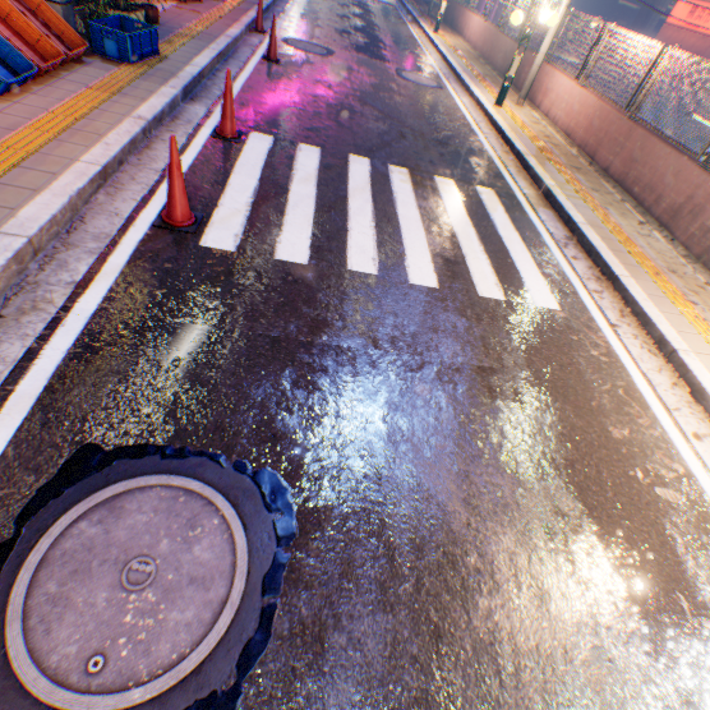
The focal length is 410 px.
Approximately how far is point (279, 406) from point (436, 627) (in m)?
1.65

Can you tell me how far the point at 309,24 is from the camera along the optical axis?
13.2 m

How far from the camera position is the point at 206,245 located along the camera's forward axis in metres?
4.06

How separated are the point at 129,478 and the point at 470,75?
49.4 feet

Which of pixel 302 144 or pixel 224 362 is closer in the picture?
pixel 224 362

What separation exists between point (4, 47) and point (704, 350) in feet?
28.9

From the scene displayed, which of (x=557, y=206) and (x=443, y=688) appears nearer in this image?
(x=443, y=688)

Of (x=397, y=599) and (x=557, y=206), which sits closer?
(x=397, y=599)

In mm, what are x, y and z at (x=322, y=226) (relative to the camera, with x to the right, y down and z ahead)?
(-379, -1531, 4799)

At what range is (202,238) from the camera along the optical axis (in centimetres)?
413

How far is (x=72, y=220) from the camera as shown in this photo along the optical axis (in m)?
3.81

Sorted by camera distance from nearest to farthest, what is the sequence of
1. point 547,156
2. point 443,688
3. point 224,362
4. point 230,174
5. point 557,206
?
point 443,688, point 224,362, point 230,174, point 557,206, point 547,156

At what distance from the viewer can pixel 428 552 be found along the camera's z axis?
8.30 feet

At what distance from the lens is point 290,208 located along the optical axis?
4.91m

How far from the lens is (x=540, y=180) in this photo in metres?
7.28

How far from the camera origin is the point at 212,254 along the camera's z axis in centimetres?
399

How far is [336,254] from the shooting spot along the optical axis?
447 cm

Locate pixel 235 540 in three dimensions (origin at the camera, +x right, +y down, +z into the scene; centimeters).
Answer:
(-66, 103, 235)

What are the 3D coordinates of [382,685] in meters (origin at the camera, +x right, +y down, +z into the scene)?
(0.14, 1.60, 2.06)

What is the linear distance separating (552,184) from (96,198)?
23.2 ft

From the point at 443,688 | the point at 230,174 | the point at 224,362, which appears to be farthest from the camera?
the point at 230,174

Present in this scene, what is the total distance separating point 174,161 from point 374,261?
2.17 m

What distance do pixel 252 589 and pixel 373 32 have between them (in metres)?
19.0
